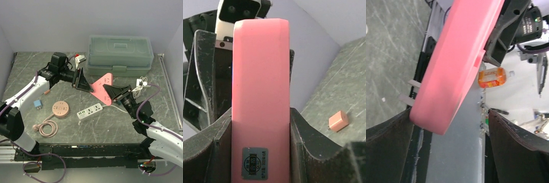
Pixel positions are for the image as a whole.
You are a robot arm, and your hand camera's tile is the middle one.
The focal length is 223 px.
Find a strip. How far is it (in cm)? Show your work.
Location: (260, 90)
Endpoints: (231, 113), (289, 113)
Size in pixels = 289 − 231 = 58 px
Real size ≈ 2.9 cm
Depth = focal length × real size / size in pixels = 223 × 2.9 / 58 = 11.1 cm
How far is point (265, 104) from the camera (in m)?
0.113
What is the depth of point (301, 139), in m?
0.090
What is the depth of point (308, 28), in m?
0.922
